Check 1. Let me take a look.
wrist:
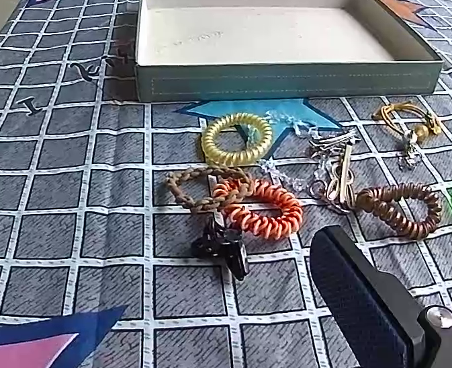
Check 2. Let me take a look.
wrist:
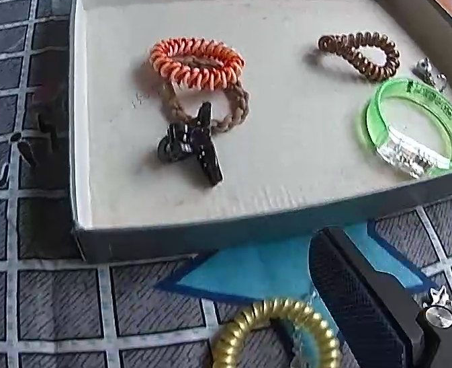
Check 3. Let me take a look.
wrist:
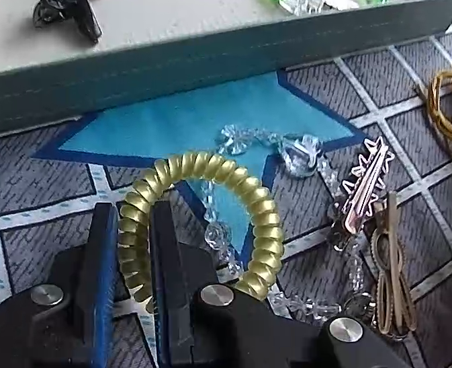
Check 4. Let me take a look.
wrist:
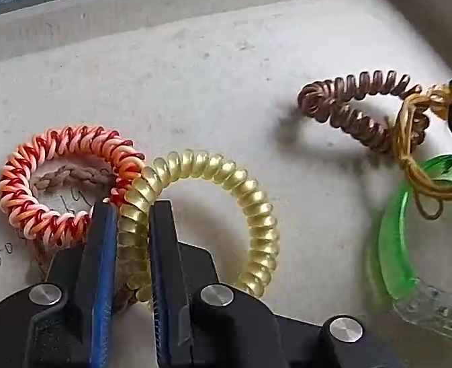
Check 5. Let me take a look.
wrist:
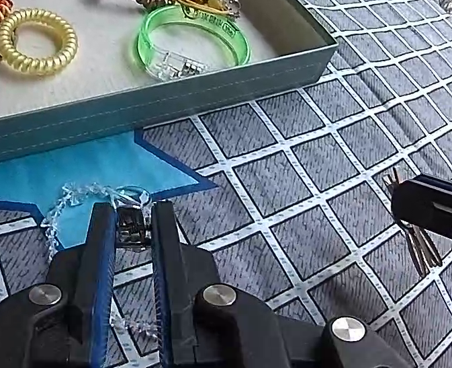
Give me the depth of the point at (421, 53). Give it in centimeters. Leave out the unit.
37.1

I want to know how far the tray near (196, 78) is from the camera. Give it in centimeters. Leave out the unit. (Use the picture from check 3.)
16.5

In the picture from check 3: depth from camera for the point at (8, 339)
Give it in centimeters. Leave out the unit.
6.4

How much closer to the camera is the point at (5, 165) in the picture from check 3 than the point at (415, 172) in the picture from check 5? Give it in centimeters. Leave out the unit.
13.2

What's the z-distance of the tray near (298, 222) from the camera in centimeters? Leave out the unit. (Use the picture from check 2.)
18.3

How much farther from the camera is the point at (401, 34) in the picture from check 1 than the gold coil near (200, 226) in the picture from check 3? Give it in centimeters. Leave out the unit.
26.9

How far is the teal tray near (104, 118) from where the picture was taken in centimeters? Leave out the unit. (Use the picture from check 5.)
19.9

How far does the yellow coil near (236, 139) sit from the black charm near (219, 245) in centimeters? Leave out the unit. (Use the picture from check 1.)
10.9

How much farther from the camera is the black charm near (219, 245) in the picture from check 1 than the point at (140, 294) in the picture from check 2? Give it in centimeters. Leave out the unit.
4.9

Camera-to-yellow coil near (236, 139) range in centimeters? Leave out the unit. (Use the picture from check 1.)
31.1

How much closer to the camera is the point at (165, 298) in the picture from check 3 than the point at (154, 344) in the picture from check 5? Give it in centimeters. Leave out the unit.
8.4

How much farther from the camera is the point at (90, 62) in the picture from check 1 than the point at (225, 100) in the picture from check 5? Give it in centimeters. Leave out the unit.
13.3

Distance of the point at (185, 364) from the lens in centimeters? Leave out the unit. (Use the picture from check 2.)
16.2

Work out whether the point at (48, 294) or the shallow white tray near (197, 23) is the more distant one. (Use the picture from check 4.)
shallow white tray near (197, 23)

